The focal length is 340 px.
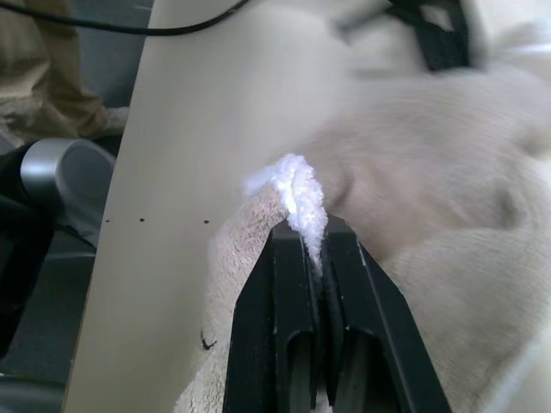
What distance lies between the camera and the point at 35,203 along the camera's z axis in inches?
12.36

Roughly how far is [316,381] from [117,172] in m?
0.187

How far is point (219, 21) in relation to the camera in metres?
0.291

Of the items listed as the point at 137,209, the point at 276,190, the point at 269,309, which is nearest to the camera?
the point at 269,309

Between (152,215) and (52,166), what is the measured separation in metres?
0.187

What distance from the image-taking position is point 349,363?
6.0 centimetres

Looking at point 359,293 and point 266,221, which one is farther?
point 266,221

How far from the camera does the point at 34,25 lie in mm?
559

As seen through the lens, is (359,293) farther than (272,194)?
No

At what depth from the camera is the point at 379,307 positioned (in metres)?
0.061

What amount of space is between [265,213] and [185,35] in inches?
9.61

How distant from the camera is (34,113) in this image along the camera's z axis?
644 millimetres

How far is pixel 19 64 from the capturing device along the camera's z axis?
1.851 feet

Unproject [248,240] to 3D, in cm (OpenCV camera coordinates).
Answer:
(-0.7, 1.0, 10.2)

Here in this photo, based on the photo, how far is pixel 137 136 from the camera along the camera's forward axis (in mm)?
226

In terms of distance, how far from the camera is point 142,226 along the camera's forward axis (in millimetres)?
191

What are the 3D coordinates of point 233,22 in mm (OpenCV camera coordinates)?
(-32, -158, 291)

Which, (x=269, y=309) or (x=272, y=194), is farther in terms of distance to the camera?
(x=272, y=194)

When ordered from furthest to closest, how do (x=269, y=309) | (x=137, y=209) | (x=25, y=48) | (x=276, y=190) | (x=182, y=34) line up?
(x=25, y=48) → (x=182, y=34) → (x=137, y=209) → (x=276, y=190) → (x=269, y=309)

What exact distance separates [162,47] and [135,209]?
0.152 metres

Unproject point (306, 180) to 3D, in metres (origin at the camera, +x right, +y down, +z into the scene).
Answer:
(0.010, -0.007, 0.093)

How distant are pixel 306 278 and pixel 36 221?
32.8cm

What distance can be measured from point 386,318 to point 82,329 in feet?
0.513
